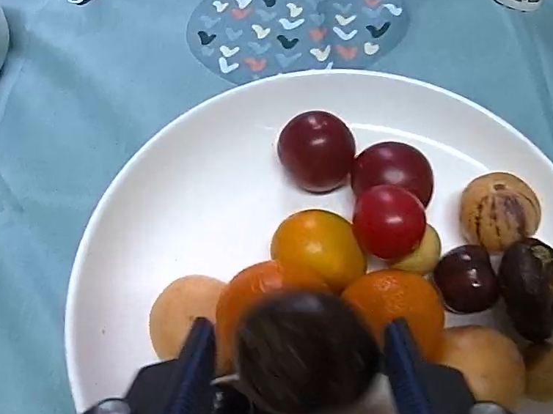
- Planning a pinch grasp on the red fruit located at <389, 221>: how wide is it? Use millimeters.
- 30 millimeters.
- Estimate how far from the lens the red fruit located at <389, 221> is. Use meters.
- 0.176 meters.
